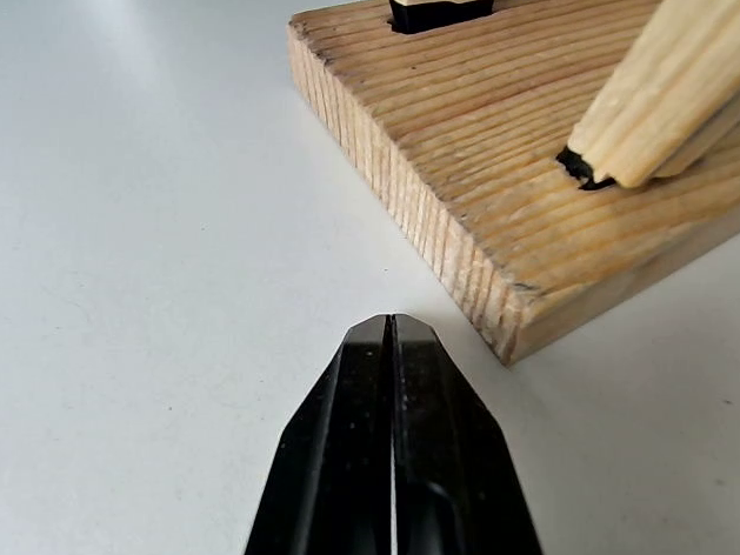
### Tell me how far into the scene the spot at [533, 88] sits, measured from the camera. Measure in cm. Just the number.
12.8

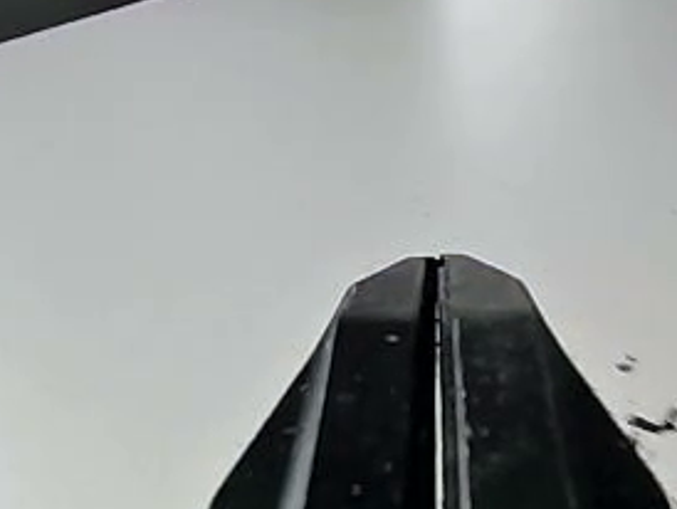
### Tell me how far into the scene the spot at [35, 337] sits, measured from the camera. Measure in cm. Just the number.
25.5

